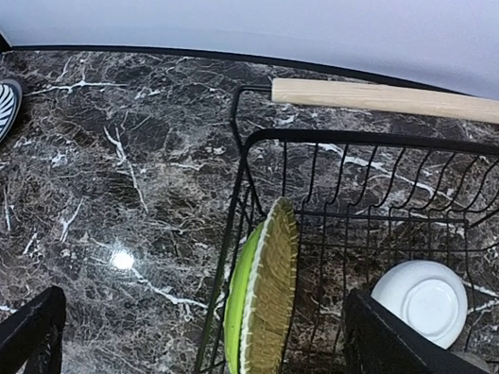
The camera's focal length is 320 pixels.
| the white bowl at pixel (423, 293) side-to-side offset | Right: 20.1 cm |
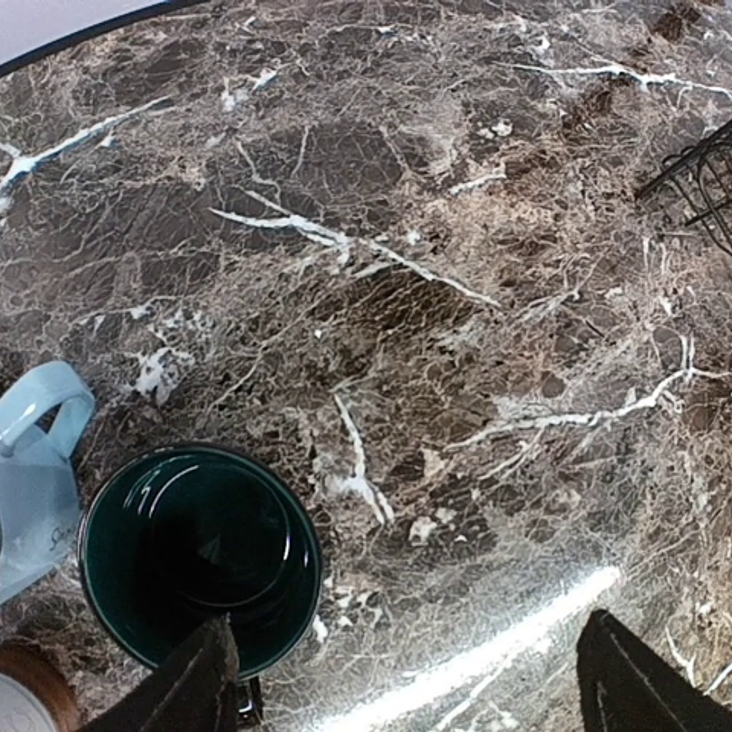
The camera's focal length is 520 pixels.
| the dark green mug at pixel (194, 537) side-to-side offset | Left: 10.2 cm |
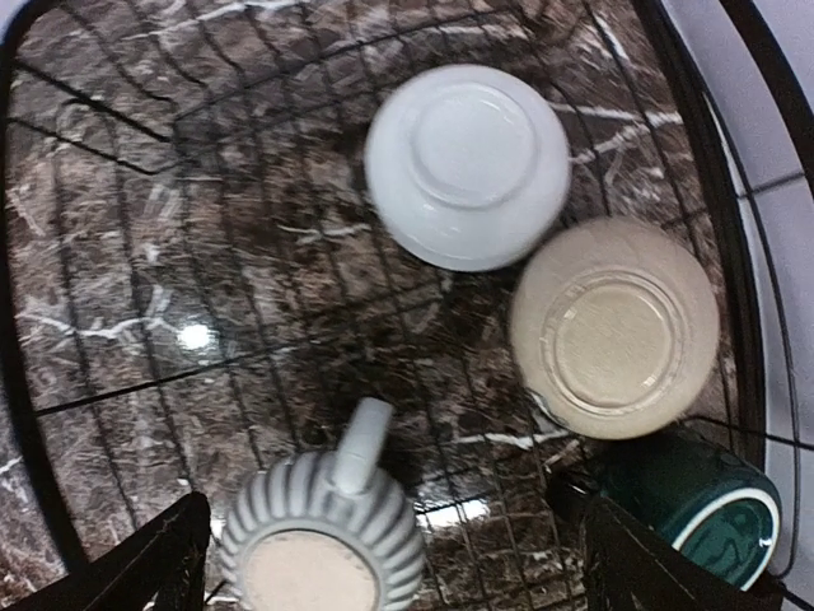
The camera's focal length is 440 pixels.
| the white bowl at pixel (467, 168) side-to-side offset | Right: 3.0 cm |
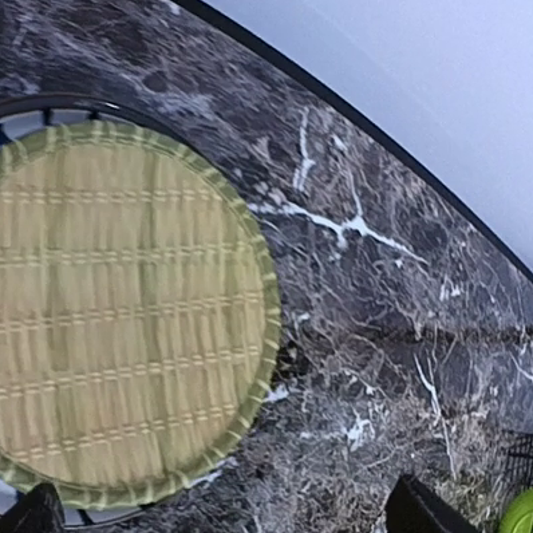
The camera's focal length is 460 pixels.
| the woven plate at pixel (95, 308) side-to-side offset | Left: 5.7 cm |
